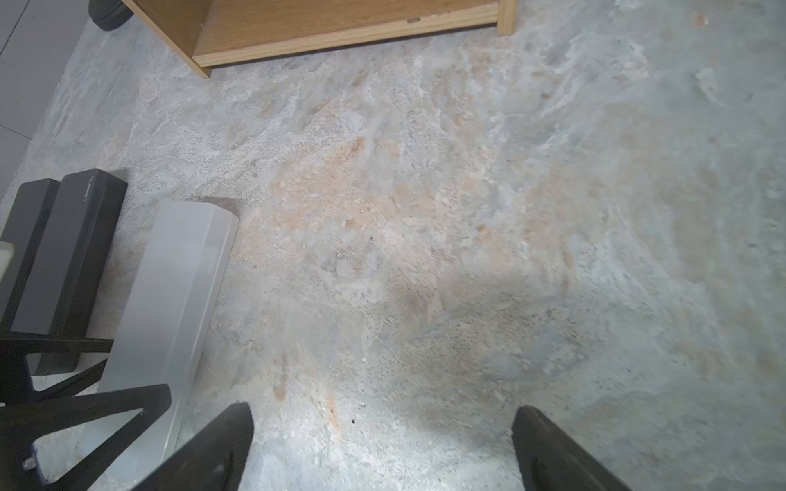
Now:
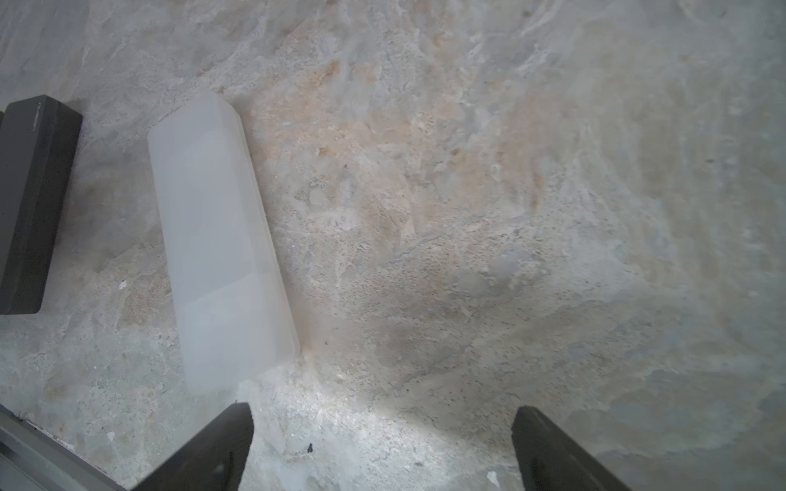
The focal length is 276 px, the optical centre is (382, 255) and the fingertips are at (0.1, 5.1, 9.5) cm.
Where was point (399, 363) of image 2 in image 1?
[430, 448]
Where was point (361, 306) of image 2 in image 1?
[388, 383]
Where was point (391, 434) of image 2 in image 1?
out of view
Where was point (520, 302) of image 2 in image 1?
[556, 388]
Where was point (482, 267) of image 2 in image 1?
[514, 349]
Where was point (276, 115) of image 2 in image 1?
[305, 188]
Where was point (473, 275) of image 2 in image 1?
[505, 356]
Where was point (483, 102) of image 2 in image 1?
[507, 179]
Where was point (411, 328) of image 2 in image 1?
[442, 411]
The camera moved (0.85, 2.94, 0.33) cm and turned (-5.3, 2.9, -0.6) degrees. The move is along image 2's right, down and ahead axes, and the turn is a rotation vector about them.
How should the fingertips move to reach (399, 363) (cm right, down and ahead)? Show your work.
Match in image 1: (430, 448)
Lens distortion: small
With the camera's turn undone = (430, 448) rotated by (5.3, -2.9, 0.6) degrees = (412, 411)
Shift in y = 411 - 363 = 48 px
Pixels from centre = 411 - 255 = 156 px
Depth = (focal length * move down - pixels from centre * move ahead) / shift = (276 * 2.94 - 156 * 0.33) / 48 = (811.44 - 51.48) / 48 = 759.96 / 48 = 15.8 cm
Right of the camera ~ 0.9 cm
Down from the camera ~ 5.7 cm
From the fingertips = (right, down, depth) - fingertips = (0.9, 5.7, 15.8) - (0.1, 5.1, 9.5) = (0.8, 0.6, 6.3) cm
Between the fingers? no
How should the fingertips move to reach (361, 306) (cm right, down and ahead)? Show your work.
Match in image 1: (388, 383)
Lens distortion: small, but non-square pixels can throw off triangulation
Estimated depth ~ 17.8 cm
Right of the camera ~ -1.4 cm
Down from the camera ~ 3.1 cm
From the fingertips = (right, down, depth) - fingertips = (-1.4, 3.1, 17.8) - (0.1, 5.1, 9.5) = (-1.5, -2.0, 8.3) cm
Between the fingers? no
